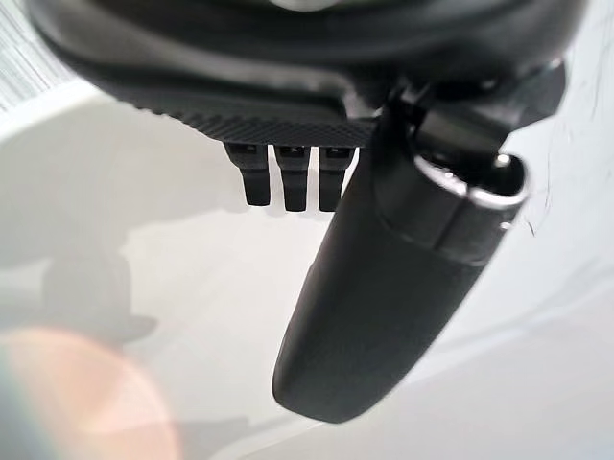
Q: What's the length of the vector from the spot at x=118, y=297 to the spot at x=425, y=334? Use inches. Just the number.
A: 11.5
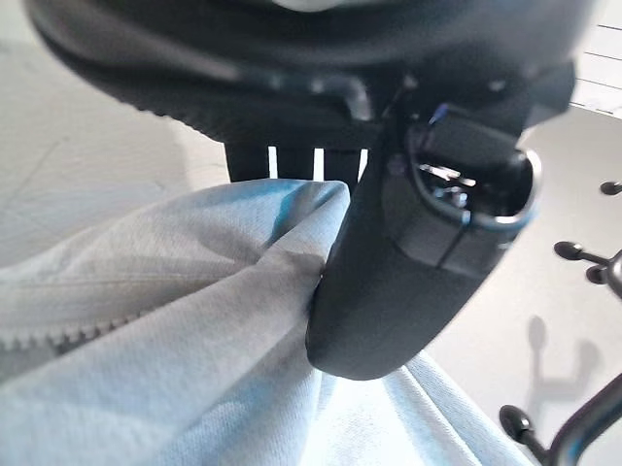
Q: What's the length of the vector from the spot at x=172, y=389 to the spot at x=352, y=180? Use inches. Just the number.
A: 3.5
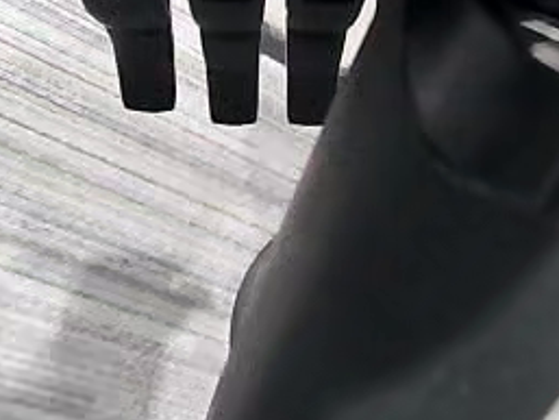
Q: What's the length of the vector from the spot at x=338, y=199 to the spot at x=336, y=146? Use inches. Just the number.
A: 0.2
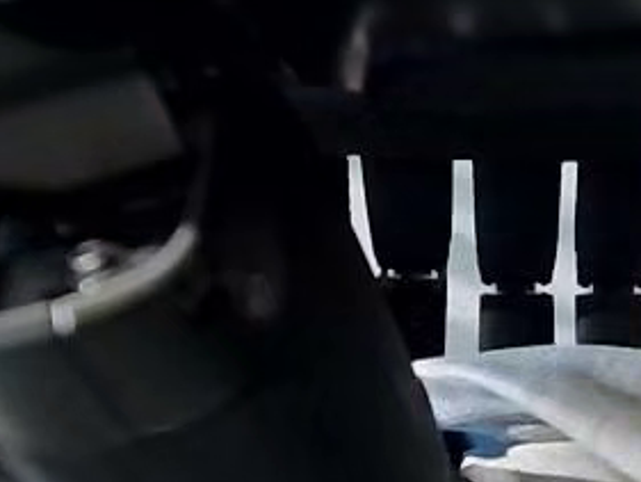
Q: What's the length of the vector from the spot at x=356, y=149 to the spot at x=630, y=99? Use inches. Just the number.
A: 1.2
